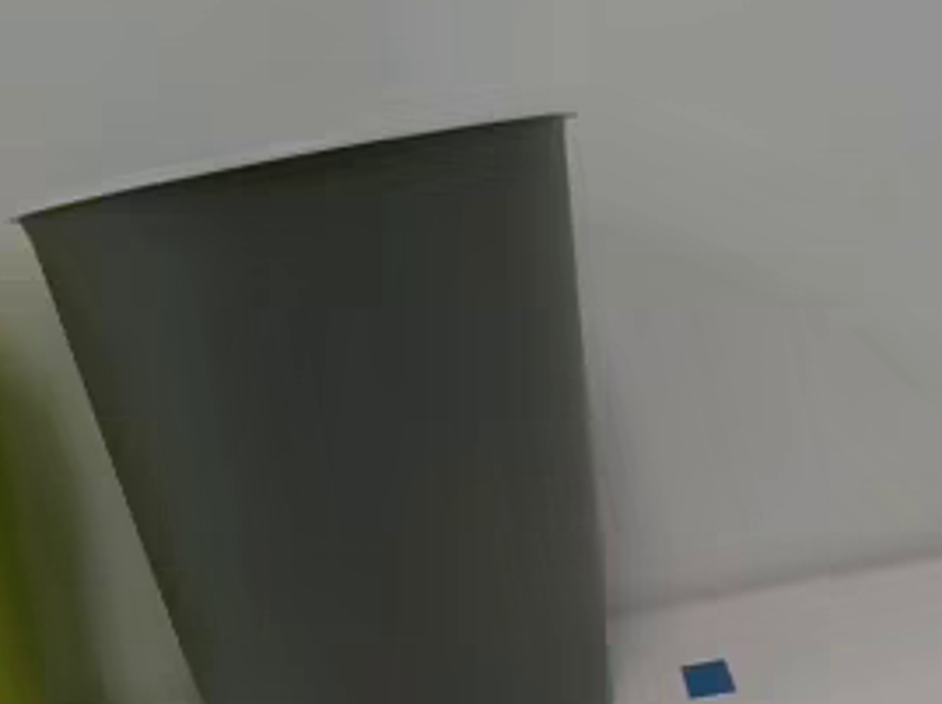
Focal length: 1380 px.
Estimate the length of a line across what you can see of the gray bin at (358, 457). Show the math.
Physical span ≈ 16.5 cm
Edges: (136, 524), (588, 443)
Apparent span = √((588 - 136)² + (524 - 443)²) = 459 px
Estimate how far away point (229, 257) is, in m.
0.42
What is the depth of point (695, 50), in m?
0.60
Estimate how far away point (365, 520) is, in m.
0.46
